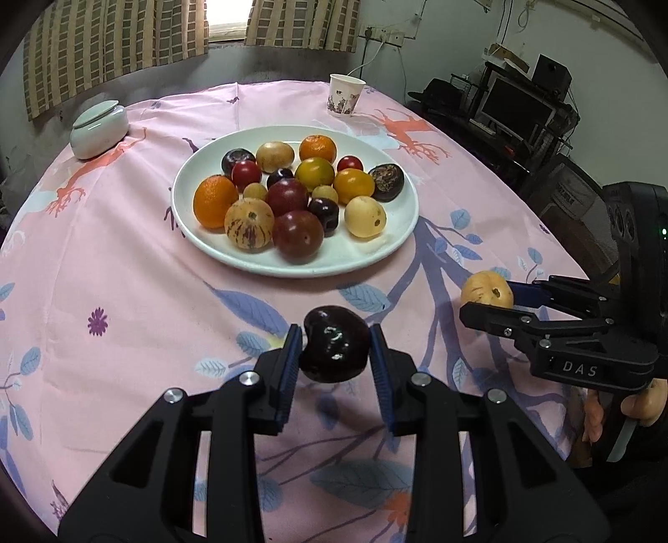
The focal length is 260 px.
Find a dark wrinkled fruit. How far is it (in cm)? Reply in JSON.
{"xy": [335, 355], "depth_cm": 10.1}
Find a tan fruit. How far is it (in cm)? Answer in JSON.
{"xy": [485, 287], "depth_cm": 15.9}
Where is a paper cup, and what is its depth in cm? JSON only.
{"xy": [344, 87], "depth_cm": 40.1}
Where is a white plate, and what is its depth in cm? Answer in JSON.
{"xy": [342, 253], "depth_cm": 22.4}
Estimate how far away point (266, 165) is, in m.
0.268
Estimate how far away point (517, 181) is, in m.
0.797
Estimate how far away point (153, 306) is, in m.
0.166
